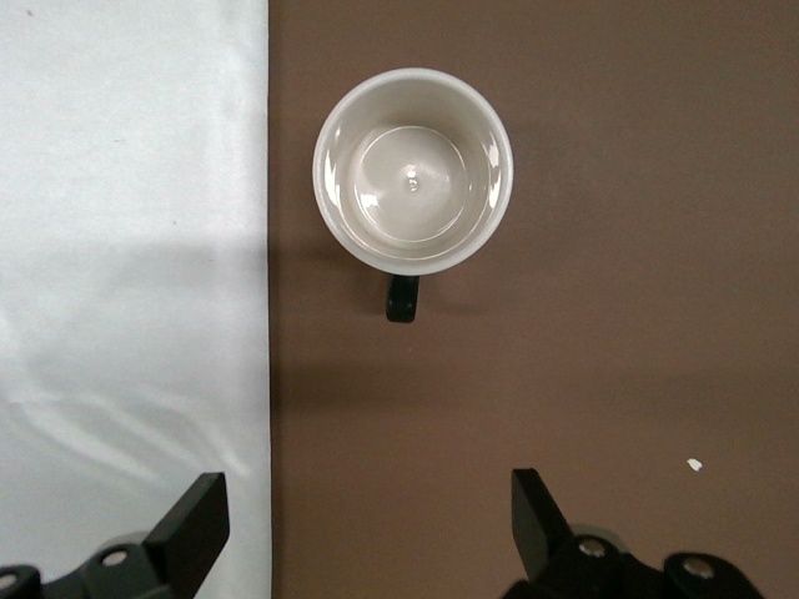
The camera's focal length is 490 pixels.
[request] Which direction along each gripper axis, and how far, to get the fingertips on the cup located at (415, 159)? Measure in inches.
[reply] Right by 0.8 in / up by 5.2 in / forward by 6.3 in
